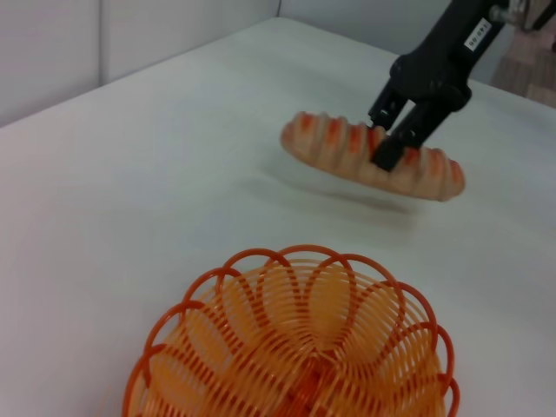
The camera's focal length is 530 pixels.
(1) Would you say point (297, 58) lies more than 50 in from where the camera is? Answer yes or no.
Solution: No
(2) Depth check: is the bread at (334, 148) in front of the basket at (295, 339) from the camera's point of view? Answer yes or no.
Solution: No
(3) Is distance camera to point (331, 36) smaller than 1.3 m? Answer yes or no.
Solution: Yes
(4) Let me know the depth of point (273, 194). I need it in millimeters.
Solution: Approximately 410 mm
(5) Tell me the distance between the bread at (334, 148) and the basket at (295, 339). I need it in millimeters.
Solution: Approximately 153 mm
